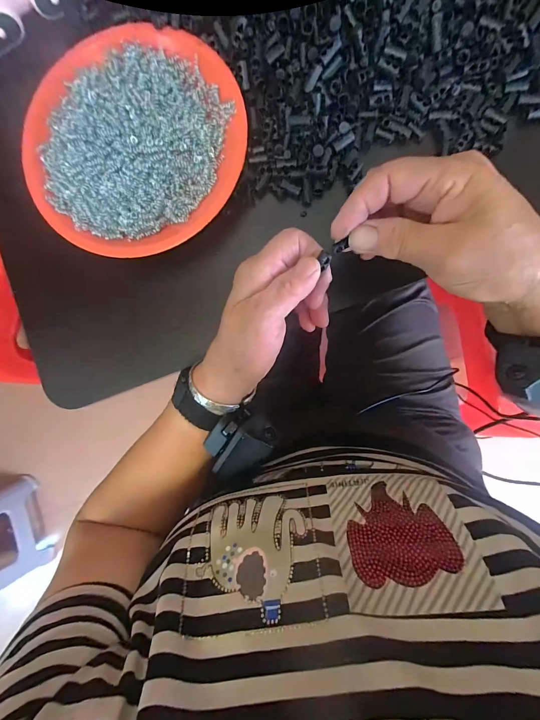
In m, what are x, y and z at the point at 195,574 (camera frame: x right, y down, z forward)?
(-0.043, 0.125, 0.182)

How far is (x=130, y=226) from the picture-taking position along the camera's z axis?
27.0cm

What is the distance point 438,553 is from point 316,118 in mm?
322

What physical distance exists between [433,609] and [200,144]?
14.19 inches

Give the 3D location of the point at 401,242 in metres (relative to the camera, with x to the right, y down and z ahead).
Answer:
(0.078, -0.069, 0.185)

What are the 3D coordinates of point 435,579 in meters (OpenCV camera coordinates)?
(0.088, 0.116, 0.166)

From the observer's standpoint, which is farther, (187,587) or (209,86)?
(209,86)

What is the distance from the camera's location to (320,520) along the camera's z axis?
19.9 centimetres

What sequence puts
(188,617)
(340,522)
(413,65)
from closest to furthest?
(188,617), (340,522), (413,65)

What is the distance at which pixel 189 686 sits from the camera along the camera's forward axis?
0.140m

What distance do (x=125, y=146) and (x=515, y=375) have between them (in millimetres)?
340

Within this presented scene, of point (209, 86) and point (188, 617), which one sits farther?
point (209, 86)

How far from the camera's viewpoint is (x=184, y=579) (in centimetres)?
17.9

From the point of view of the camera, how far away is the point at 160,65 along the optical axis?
267 millimetres

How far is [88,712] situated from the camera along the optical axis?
13.5cm

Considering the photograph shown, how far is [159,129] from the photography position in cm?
27.1

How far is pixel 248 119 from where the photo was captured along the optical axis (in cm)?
25.7

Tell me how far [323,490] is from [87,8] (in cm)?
47.3

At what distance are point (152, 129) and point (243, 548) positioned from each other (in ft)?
1.102

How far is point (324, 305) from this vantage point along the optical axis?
9.94 inches

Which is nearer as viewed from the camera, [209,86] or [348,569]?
[348,569]

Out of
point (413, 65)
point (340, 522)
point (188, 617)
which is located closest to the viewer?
point (188, 617)

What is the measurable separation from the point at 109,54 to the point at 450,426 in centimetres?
50.8
